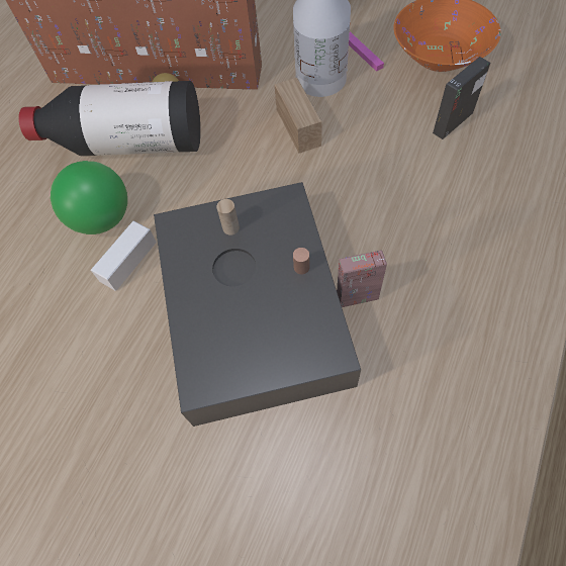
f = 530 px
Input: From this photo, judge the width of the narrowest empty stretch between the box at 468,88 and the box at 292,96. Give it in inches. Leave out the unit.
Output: 4.1
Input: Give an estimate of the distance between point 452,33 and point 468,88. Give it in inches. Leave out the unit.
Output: 5.3
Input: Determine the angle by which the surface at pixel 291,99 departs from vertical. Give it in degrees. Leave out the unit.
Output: 90
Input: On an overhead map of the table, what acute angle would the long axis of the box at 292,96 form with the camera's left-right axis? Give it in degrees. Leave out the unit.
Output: 69
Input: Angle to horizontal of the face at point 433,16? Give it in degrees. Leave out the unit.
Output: 48
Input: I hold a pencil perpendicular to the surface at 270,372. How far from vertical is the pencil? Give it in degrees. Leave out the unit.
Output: 0
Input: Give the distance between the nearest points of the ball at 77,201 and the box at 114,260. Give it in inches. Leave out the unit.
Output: 0.4
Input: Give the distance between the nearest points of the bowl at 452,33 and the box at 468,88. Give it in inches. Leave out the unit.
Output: 1.0
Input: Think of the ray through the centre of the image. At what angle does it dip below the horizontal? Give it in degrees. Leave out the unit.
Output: 62
